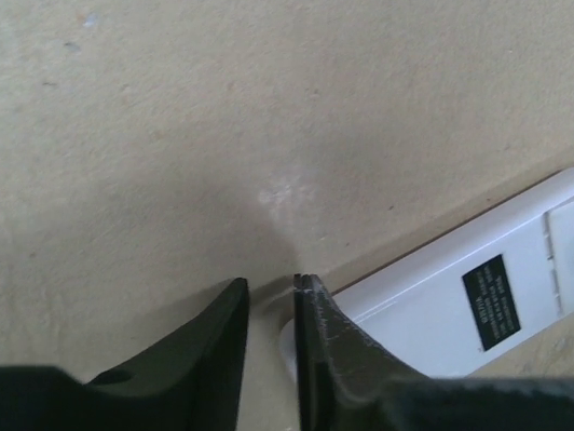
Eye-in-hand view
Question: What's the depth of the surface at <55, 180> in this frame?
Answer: 12.8 cm

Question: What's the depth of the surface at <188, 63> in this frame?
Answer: 12.7 cm

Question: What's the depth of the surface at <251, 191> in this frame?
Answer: 14.3 cm

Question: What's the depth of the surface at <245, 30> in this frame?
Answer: 12.8 cm

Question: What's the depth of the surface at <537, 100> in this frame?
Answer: 16.1 cm

